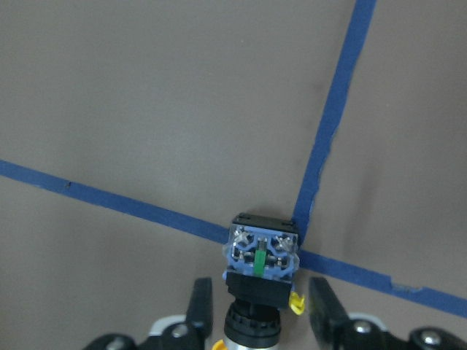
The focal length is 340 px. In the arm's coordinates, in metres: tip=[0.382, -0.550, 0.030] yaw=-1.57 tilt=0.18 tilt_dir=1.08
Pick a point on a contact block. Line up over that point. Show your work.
Contact block: pixel (261, 256)
Where the gripper would land: (260, 296)
Offset right in the image ≈ 0.001 m
Offset up in the image ≈ 0.021 m
Image right, in the arm's axes = (cos(yaw), sin(yaw)) = (cos(-1.57), sin(-1.57)) = (0.001, -1.000)
Image up, in the arm's axes = (-sin(yaw), cos(yaw)) = (1.000, 0.001)
Move = offset right · image right + offset up · image up = 0.001 · (0.001, -1.000) + 0.021 · (1.000, 0.001) = (0.021, -0.001) m
New position = tip + move = (0.382, -0.550) + (0.021, -0.001) = (0.403, -0.551) m
Distance to move = √(0.021² + (-0.001)²) = 0.021 m
Lined up already (within 0.02 m)? 0.021 ≥ 0.02, so no
